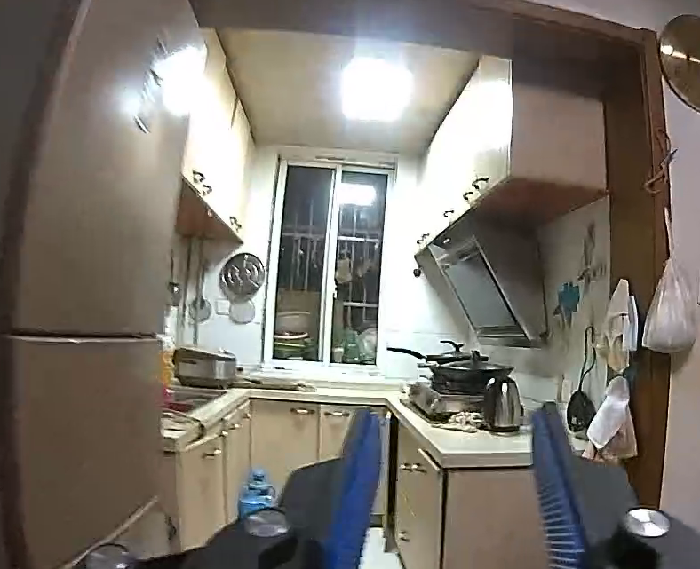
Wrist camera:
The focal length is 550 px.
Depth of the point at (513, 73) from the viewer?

That's 173 centimeters.

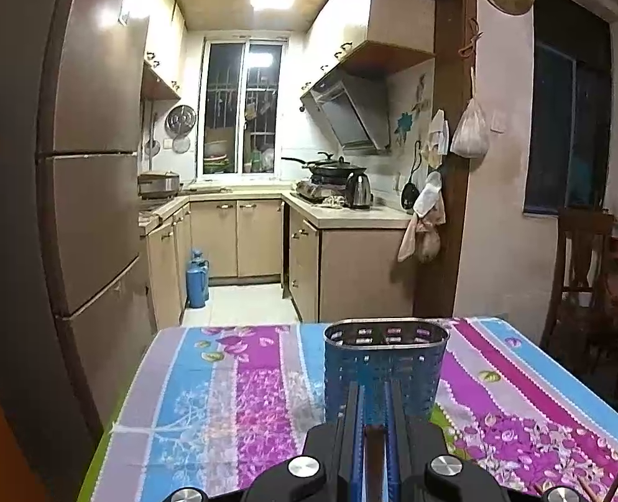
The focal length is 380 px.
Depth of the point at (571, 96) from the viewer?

That's 169 centimeters.

